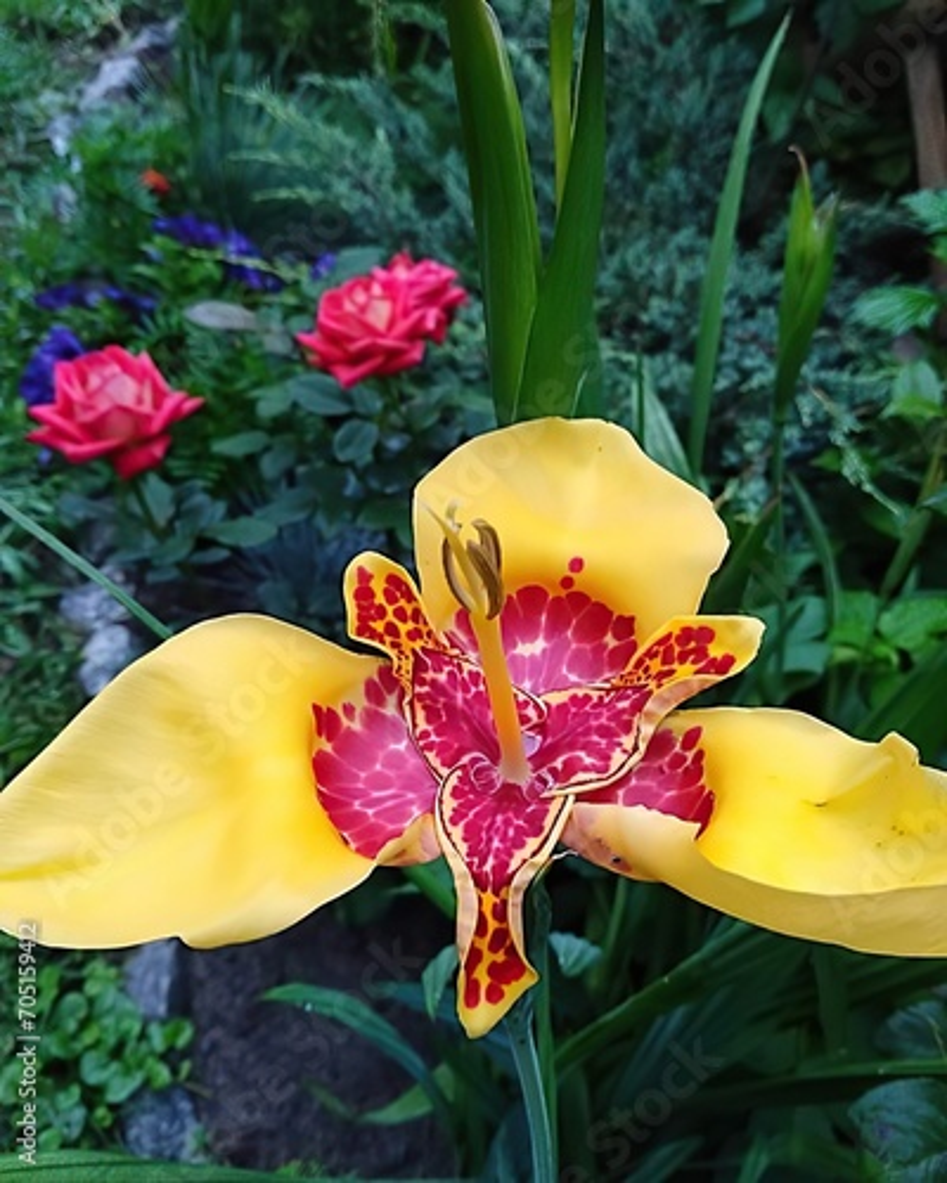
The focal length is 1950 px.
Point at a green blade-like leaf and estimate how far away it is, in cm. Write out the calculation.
Position in the image: (725, 256)
Edge pixels: (692, 464), (787, 15)
Apparent size = sqrt((787 - 692)**2 + (464 - 15)**2) = 459 px
True size ~ 12.0 cm
Depth = focal length * true size / apparent size = 1950 * 12.0 / 459 = 51.0 cm
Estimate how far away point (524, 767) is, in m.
0.332
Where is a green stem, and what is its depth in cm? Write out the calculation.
Position in the image: (780, 547)
Edge pixels: (777, 415), (780, 701)
Apparent size = sqrt((780 - 777)**2 + (701 - 415)**2) = 286 px
True size ~ 7.0 cm
Depth = focal length * true size / apparent size = 1950 * 7.0 / 286 = 47.7 cm
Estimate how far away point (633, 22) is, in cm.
76.5
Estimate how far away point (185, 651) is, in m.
0.320
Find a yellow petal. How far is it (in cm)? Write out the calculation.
Position in the image: (574, 519)
Edge pixels: (417, 486), (725, 550)
Apparent size = sqrt((725 - 417)**2 + (550 - 486)**2) = 315 px
True size ~ 5.6 cm
Depth = focal length * true size / apparent size = 1950 * 5.6 / 315 = 34.7 cm
